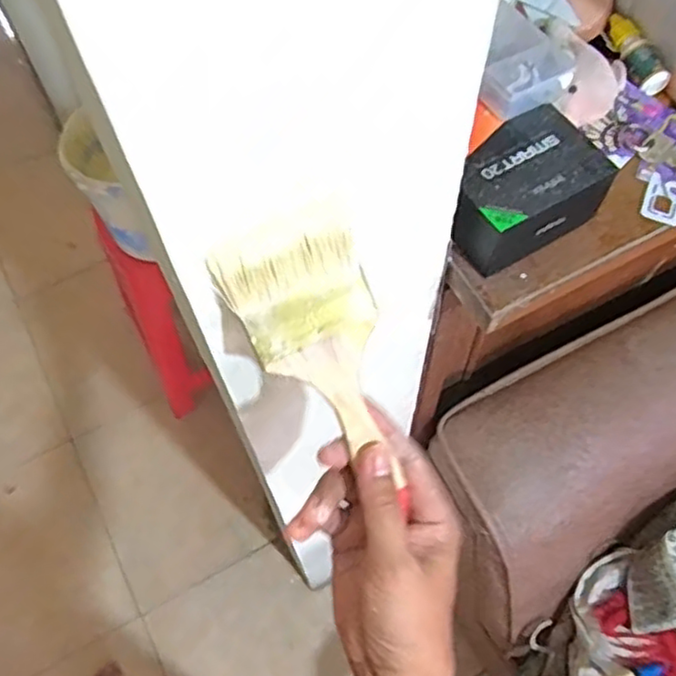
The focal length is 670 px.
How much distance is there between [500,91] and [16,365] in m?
1.350

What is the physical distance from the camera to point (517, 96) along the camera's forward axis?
0.433m

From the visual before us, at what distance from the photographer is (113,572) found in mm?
1287

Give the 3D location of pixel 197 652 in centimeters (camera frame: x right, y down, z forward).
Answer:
(-25.7, 57.5, 122.3)

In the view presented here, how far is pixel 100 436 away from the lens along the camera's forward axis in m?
1.412

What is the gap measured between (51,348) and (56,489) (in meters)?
0.321

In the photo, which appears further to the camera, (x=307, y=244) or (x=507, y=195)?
(x=507, y=195)

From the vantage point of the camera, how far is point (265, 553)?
51.24 inches

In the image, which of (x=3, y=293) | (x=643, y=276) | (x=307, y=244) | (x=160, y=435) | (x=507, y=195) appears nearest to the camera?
(x=307, y=244)

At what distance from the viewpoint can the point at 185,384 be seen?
55.39 inches

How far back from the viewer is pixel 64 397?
1.450 metres

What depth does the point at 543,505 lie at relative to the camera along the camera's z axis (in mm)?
680

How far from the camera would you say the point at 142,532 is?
1.325m

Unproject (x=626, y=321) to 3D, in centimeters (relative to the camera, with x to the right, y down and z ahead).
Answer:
(33.8, -2.0, 78.1)

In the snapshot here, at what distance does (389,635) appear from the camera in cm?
35.1

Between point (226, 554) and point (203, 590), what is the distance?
7.7cm

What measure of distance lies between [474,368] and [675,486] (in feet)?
0.962

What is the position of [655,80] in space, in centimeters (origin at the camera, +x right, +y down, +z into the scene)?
(23.8, -19.3, 49.8)

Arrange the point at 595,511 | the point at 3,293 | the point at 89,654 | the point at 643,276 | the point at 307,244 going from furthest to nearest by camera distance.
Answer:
the point at 3,293, the point at 89,654, the point at 643,276, the point at 595,511, the point at 307,244

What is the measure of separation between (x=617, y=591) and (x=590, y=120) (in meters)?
0.594

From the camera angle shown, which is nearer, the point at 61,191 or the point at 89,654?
the point at 89,654

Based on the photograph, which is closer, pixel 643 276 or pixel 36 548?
pixel 643 276

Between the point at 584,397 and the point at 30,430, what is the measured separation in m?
1.168
